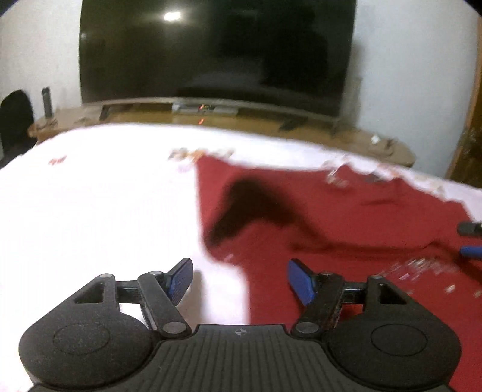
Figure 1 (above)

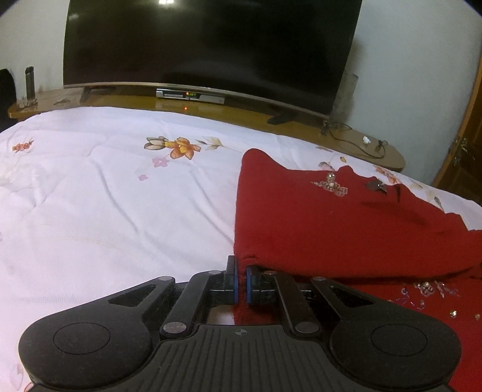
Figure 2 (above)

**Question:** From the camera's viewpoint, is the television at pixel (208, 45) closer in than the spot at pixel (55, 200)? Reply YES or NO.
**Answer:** NO

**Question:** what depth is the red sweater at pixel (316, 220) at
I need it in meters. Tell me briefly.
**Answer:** About 0.192 metres.

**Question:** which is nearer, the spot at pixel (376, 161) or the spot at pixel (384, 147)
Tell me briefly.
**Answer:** The spot at pixel (376, 161), by the look of it.

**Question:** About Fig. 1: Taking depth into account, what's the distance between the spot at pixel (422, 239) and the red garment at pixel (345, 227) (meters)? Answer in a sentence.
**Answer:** It's about 0.119 metres.

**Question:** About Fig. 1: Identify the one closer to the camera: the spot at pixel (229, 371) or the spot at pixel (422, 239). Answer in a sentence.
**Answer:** I'd say the spot at pixel (229, 371).

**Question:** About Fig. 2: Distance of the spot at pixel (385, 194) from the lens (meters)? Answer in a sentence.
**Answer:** I'd say 0.294 metres.

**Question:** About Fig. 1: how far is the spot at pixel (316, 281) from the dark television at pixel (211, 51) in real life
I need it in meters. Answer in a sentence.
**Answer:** I'd say 0.862 metres.

